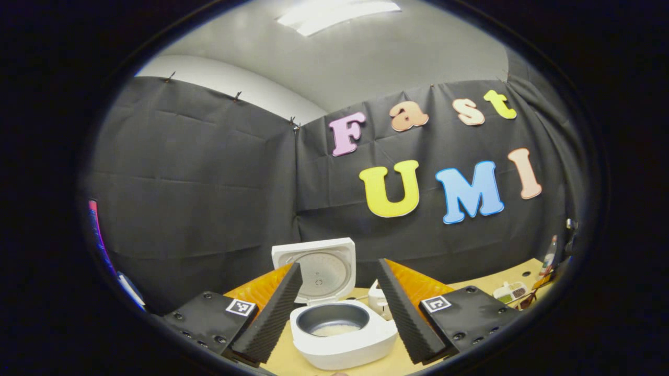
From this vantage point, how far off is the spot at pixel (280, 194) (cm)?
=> 116.1 centimeters
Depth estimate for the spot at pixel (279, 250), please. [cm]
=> 42.0 centimeters
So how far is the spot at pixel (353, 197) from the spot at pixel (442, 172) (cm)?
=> 54.5 centimeters
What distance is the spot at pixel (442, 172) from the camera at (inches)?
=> 28.6 inches
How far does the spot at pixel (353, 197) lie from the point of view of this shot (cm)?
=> 100.8 centimeters
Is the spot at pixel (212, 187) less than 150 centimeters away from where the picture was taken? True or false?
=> true
